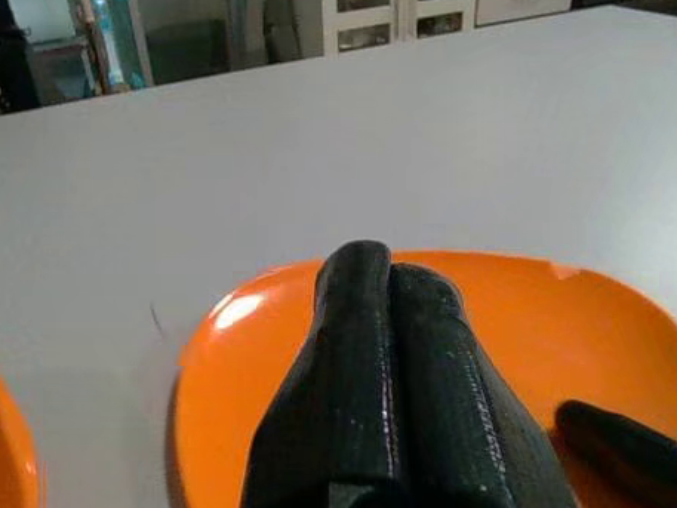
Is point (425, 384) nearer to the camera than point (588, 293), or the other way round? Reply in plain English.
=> Point (425, 384) is in front.
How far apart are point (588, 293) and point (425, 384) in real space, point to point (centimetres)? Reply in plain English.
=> That's roughly 27.2cm.
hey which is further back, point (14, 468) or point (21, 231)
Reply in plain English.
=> point (21, 231)
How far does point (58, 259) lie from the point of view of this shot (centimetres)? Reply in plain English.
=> 37.5cm.
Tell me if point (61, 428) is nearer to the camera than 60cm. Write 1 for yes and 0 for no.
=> 1
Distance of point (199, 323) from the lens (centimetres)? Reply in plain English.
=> Close to 31.2cm.
